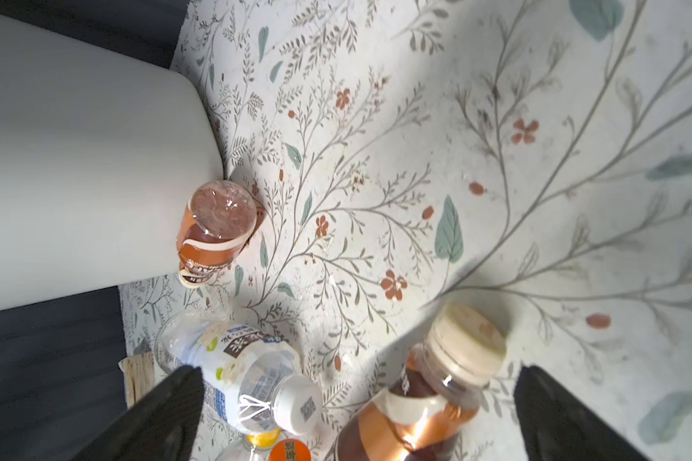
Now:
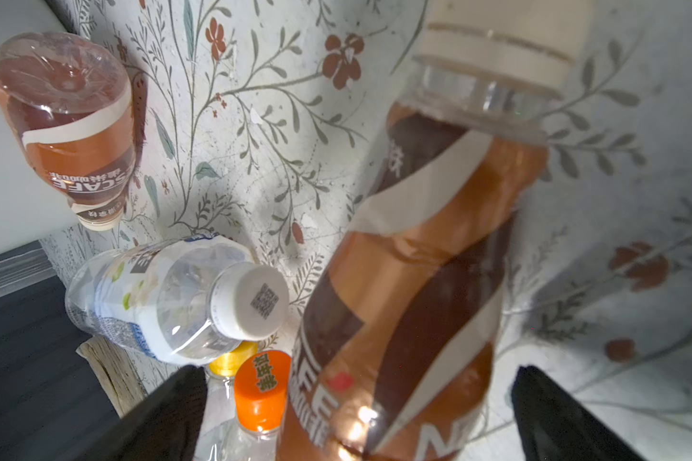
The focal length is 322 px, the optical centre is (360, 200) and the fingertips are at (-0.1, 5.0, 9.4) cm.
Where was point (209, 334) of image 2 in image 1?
[261, 414]
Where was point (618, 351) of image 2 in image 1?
out of view
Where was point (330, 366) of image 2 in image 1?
out of view
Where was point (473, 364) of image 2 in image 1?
out of view
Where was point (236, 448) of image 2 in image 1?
out of view
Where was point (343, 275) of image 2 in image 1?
[365, 425]
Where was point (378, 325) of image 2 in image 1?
out of view
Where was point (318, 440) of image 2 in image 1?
out of view
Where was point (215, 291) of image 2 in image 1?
[280, 391]
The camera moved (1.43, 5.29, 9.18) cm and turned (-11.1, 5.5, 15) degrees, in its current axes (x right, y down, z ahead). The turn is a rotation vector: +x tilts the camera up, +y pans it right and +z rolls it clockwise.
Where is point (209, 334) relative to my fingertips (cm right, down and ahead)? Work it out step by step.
Same point in image 1: (261, 414)
Lens distortion: small
With the camera's turn undone = (261, 414) rotated by (11.1, -5.5, -15) degrees = (286, 358)
Parallax in x = 286 − 209 = 77 px
Pixels from centre = 286 − 360 = -74 px
Depth = (focal length × move right − pixels from centre × move ahead) / parallax = (322 × 1.43 − (-74) × 9.18) / 77 = (460.46 − (-679.32)) / 77 = 1139.78 / 77 = 14.8 cm
Right of the camera ≈ -6.9 cm
Down from the camera ≈ 5.8 cm
Offset = (right, down, depth) − fingertips = (-6.9, 5.8, 14.8) − (-0.1, 5.0, 9.4) = (-6.8, 0.8, 5.4) cm
Between the fingers? no
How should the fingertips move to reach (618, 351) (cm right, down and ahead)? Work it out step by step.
Same point in image 1: out of view, so can't triangulate
Depth by eye ≈ 9.0 cm
Right of the camera ≈ 7.2 cm
Down from the camera ≈ 4.0 cm
Offset = (right, down, depth) − fingertips = (7.2, 4.0, 9.0) − (-0.1, 5.0, 9.4) = (7.3, -1.0, -0.4) cm
Between the fingers? no
